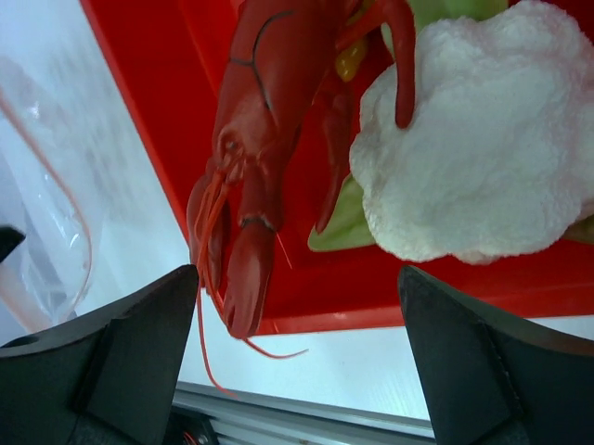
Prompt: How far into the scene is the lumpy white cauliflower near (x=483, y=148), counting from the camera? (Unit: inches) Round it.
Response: Close to 6 in.

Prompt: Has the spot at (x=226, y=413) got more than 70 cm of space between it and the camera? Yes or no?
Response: No.

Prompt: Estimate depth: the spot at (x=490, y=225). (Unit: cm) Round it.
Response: 15 cm, roughly.

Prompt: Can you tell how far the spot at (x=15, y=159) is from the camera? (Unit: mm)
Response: 676 mm, roughly.

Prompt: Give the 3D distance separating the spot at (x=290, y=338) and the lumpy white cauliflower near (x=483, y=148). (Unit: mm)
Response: Approximately 278 mm.

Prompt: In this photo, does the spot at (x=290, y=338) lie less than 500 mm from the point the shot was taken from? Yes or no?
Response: Yes.

